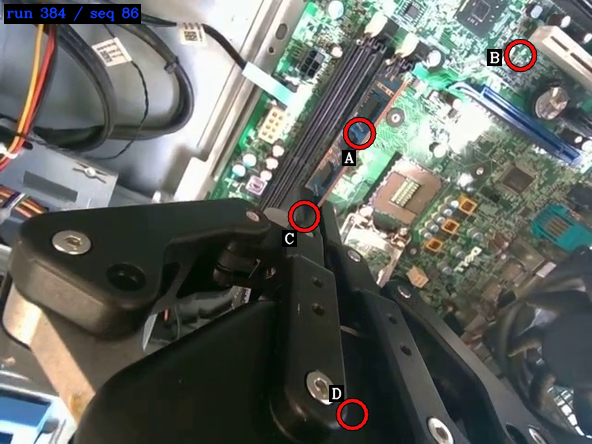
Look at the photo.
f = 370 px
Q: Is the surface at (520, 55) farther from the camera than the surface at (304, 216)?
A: yes
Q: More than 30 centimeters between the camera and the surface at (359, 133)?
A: no
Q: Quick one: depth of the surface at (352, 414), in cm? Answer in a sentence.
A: Seen from the camera, the surface at (352, 414) lies at a depth of 6.7 centimeters.
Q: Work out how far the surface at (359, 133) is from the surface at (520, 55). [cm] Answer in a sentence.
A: The straight-line distance between the surface at (359, 133) and the surface at (520, 55) is 10.7 centimeters.
